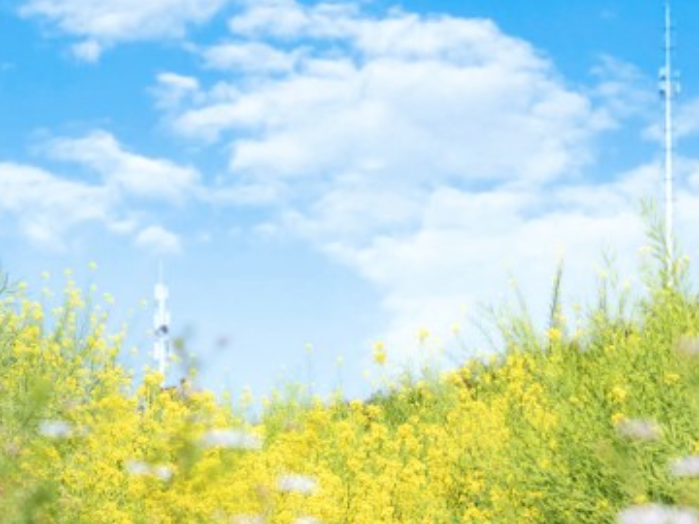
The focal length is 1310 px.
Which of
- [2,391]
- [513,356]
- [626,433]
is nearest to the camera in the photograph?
[626,433]

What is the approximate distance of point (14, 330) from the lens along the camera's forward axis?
9.83 m

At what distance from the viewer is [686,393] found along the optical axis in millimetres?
5171

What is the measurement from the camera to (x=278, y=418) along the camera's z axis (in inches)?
422

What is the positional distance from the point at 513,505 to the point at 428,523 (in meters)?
0.61

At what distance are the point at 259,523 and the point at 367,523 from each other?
0.66 m

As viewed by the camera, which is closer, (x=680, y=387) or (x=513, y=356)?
(x=680, y=387)

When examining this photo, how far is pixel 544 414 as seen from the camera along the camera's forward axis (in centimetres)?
668

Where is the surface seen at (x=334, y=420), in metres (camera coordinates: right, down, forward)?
(-0.10, 1.12, 9.26)

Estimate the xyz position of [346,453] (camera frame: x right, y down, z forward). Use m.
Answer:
(-0.01, 1.09, 7.47)

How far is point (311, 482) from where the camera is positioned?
18.4 ft

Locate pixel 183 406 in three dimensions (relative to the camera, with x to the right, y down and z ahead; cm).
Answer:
(-105, 92, 836)

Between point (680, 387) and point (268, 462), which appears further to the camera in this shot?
point (268, 462)

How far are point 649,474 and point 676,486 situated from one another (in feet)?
1.24

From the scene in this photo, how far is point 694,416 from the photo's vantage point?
16.2ft

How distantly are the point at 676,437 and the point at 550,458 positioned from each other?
0.78m

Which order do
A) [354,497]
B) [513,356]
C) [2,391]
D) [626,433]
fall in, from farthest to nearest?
[513,356], [2,391], [354,497], [626,433]

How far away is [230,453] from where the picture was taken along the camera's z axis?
588 centimetres

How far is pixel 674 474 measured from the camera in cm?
452

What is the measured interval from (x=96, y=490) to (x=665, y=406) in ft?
10.0

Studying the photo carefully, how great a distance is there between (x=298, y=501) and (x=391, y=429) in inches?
186

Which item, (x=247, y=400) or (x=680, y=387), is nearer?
(x=680, y=387)

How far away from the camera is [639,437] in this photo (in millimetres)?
4948
